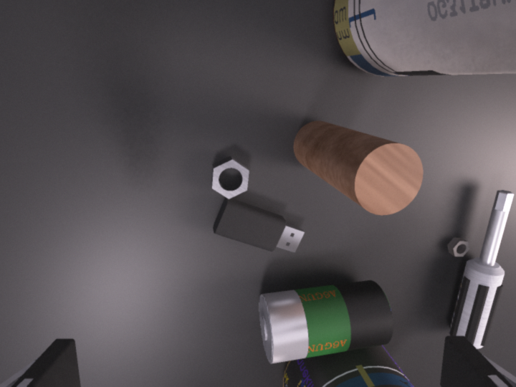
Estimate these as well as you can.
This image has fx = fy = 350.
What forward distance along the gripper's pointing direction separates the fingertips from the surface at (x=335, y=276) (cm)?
9.2 cm.
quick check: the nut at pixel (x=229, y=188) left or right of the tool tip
Left.
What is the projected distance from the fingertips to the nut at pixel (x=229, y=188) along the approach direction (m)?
0.069 m.
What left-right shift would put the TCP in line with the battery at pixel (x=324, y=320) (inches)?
Right: 1.2 in.
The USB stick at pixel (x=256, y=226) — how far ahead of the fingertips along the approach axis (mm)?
68 mm.
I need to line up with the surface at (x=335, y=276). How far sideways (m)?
Right: 0.042 m.
